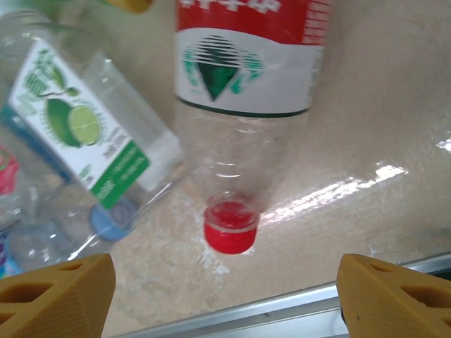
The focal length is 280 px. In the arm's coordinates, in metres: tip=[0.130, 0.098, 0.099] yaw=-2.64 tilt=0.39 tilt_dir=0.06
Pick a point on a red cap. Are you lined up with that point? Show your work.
Red cap: pixel (231, 229)
Spot straight below the gripper: (276, 181)
Gap right in the picture ≈ -0.017 m
Gap up in the picture ≈ -0.017 m
Picture right, in the arm's axes = (cos(yaw), sin(yaw)) = (cos(-2.64), sin(-2.64)) = (-0.877, -0.481)
Picture up, in the arm's axes = (-sin(yaw), cos(yaw)) = (0.481, -0.877)
Move = gap right × picture right + gap up × picture up = -0.017 × (-0.877, -0.481) + (-0.017) × (0.481, -0.877) = (0.007, 0.023) m
Target = tip + move = (0.130, 0.098) + (0.007, 0.023) = (0.137, 0.121) m
Length of the move = √(0.007² + 0.023²) = 0.024 m
Lined up (within 0.02 m)? 0.024 ≥ 0.02, so no
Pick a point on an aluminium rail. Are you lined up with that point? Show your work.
Aluminium rail: pixel (282, 310)
Spot straight below the gripper: (276, 181)
Gap right in the picture ≈ 0.009 m
Gap up in the picture ≈ -0.098 m
Picture right, in the arm's axes = (cos(yaw), sin(yaw)) = (cos(-2.64), sin(-2.64)) = (-0.877, -0.481)
Picture up, in the arm's axes = (-sin(yaw), cos(yaw)) = (0.481, -0.877)
Move = gap right × picture right + gap up × picture up = 0.009 × (-0.877, -0.481) + (-0.098) × (0.481, -0.877) = (-0.055, 0.082) m
Target = tip + move = (0.130, 0.098) + (-0.055, 0.082) = (0.075, 0.180) m
Length of the move = √((-0.055)² + 0.082²) = 0.099 m
Lined up (within 0.02 m)? 0.099 ≥ 0.02, so no
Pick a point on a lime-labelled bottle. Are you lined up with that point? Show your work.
Lime-labelled bottle: pixel (84, 141)
Spot straight below the gripper: (276, 181)
Gap right in the picture ≈ -0.105 m
Gap up in the picture ≈ 0.027 m
Picture right, in the arm's axes = (cos(yaw), sin(yaw)) = (cos(-2.64), sin(-2.64)) = (-0.877, -0.481)
Picture up, in the arm's axes = (-sin(yaw), cos(yaw)) = (0.481, -0.877)
Move = gap right × picture right + gap up × picture up = -0.105 × (-0.877, -0.481) + 0.027 × (0.481, -0.877) = (0.105, 0.027) m
Target = tip + move = (0.130, 0.098) + (0.105, 0.027) = (0.235, 0.125) m
Length of the move = √(0.105² + 0.027²) = 0.108 m
Lined up (within 0.02 m)? 0.108 ≥ 0.02, so no
